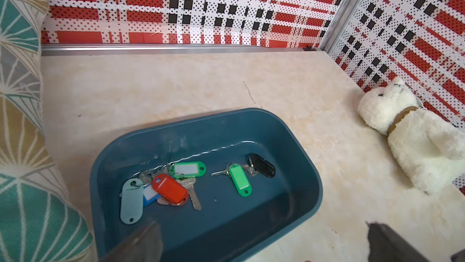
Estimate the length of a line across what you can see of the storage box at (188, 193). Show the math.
Real span ≈ 25.1 cm
Edge pixels: (98, 251), (290, 130)
Apparent span = sqrt((290 - 98)^2 + (251 - 130)^2) = 227 px
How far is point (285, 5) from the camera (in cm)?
62.5
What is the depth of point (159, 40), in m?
0.518
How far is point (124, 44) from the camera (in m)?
0.481
